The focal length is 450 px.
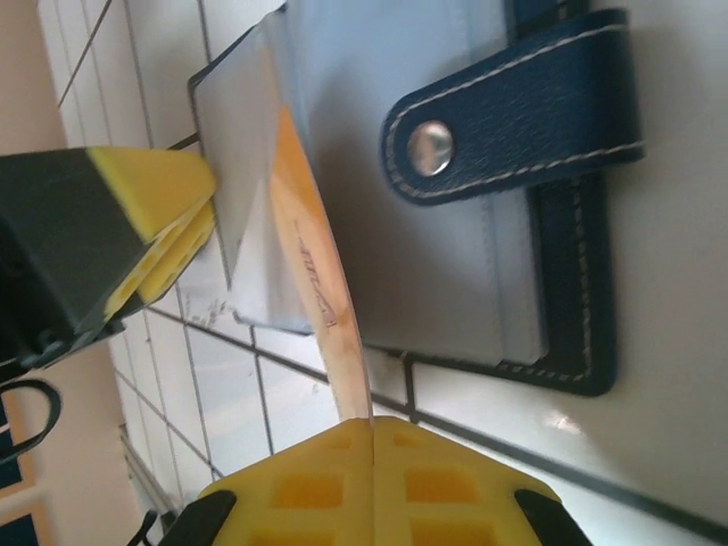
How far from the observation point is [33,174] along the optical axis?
0.136m

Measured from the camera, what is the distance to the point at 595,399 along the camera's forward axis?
0.279 ft

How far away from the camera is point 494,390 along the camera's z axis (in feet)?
0.338

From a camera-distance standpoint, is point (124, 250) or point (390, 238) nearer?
point (390, 238)

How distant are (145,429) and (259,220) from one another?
410mm

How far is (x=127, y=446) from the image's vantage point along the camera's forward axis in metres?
0.578

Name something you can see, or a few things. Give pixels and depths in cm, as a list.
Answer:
- credit card (324, 307): 10.8 cm

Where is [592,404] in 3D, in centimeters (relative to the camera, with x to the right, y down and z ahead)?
(4.4, 2.4, 8.6)

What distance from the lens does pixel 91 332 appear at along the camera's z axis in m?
0.156

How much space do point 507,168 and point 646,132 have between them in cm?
2.2

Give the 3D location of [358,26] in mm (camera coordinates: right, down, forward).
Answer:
(-1, -58, 103)

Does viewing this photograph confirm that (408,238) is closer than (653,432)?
No

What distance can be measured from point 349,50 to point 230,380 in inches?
7.23

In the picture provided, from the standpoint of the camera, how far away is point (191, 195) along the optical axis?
159mm

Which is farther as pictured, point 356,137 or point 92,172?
point 92,172

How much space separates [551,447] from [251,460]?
0.185 m

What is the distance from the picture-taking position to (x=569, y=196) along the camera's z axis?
77 mm

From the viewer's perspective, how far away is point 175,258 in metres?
0.197
